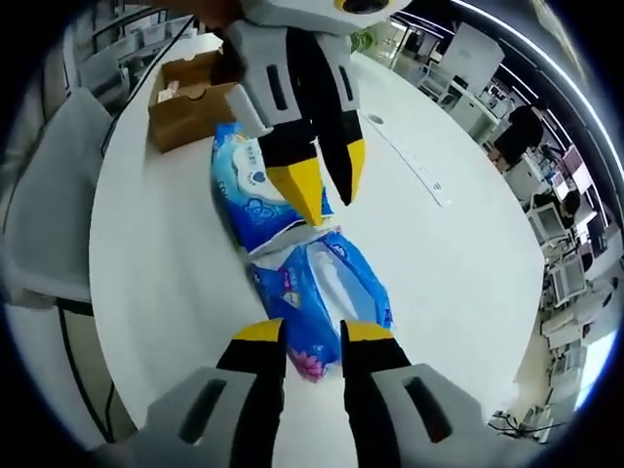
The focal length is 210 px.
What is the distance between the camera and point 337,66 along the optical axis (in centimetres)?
10.2

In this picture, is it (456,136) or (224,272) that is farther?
(456,136)

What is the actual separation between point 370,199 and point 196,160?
0.267 metres

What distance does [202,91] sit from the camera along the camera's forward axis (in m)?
0.355

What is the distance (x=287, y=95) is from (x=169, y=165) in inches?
10.39

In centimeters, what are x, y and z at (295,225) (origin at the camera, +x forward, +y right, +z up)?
(19.5, -1.6, 0.5)

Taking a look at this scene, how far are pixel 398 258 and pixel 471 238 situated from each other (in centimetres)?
20.4

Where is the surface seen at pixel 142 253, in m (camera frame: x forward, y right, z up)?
(0.181, -0.201, -0.028)

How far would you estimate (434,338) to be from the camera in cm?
20.8

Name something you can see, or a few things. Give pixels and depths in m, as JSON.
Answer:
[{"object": "blue tissue pack", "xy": [322, 292], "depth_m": 0.152}, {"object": "open brown cardboard shoe box", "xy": [185, 102], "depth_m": 0.208}]

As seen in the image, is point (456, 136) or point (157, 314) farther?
point (456, 136)

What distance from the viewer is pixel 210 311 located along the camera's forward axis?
17.7 centimetres

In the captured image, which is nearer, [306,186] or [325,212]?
[306,186]

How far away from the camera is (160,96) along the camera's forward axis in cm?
23.2

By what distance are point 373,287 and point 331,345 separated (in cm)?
6.1

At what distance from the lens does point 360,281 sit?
0.537ft

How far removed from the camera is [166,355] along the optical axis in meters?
0.141

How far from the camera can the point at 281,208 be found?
0.678ft
